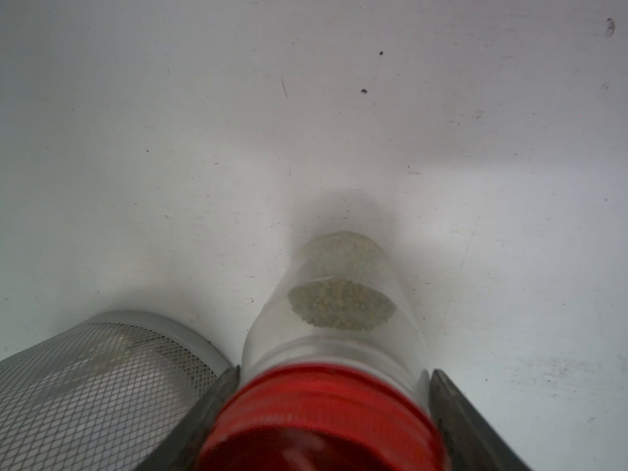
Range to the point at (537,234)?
6.4 inches
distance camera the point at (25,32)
7.4 inches
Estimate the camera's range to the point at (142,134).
7.5 inches
